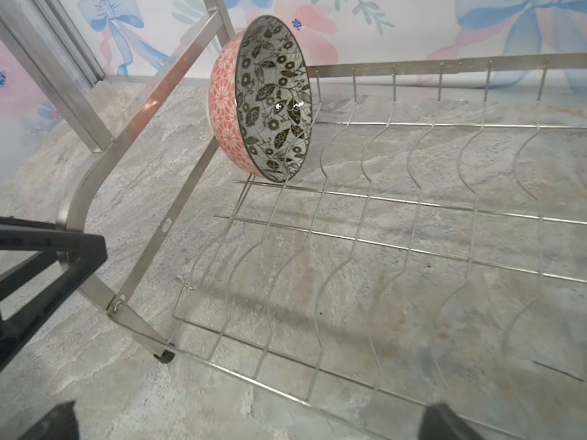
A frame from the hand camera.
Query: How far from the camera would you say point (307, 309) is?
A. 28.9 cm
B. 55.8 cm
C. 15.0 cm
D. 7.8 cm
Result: A
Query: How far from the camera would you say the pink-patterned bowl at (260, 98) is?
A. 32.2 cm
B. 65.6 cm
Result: A
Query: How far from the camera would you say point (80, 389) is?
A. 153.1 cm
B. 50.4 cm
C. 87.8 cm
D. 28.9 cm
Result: D
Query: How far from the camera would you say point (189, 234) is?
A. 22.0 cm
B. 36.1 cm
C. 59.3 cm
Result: B
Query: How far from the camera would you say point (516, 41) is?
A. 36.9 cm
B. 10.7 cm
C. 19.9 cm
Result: A
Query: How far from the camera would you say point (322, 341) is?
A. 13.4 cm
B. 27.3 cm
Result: B
